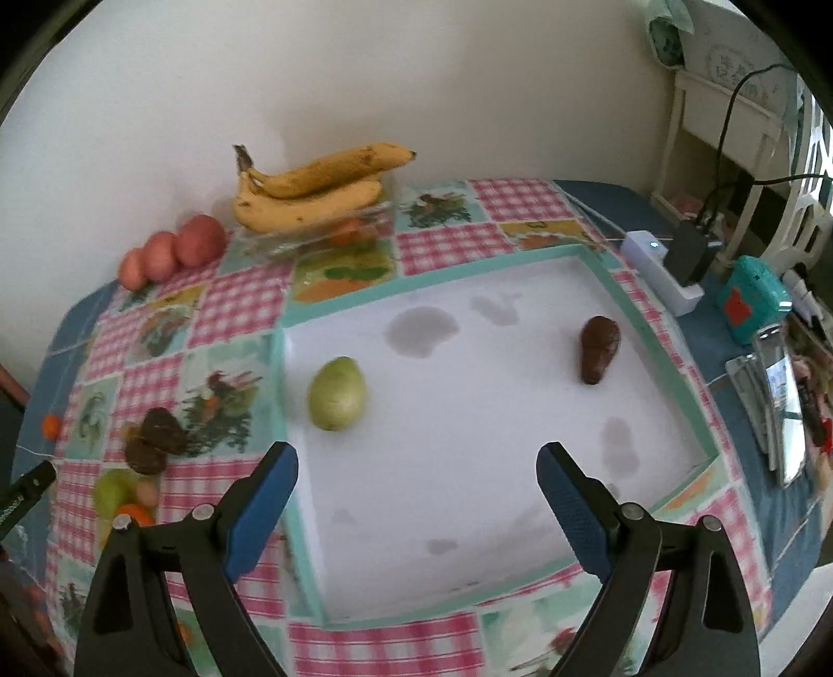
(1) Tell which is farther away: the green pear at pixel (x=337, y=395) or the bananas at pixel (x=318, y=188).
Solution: bananas
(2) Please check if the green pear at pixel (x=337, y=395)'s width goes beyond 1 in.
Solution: yes
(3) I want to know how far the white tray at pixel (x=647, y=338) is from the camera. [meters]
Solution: 0.219
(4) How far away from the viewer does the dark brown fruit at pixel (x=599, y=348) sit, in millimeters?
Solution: 211
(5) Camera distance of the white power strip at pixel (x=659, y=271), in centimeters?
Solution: 26.7
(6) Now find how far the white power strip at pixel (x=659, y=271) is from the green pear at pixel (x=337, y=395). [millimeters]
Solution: 346
